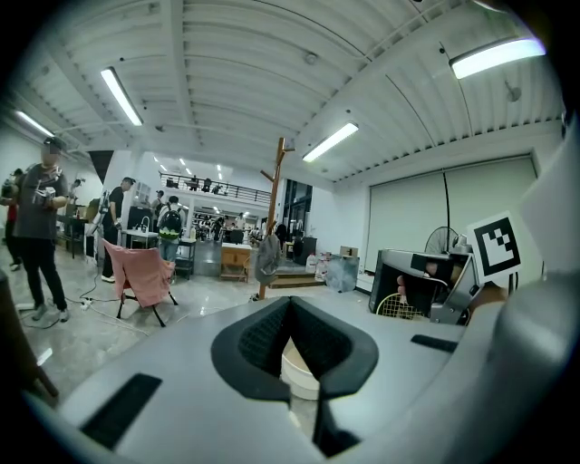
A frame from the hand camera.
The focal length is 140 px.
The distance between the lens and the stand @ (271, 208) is 32.6 inches.
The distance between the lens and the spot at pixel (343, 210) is 160.6 inches.
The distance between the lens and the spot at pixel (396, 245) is 109.2 inches.
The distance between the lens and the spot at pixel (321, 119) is 74.9 inches.
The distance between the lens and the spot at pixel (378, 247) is 125.0 inches.
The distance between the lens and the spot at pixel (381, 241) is 123.2 inches.
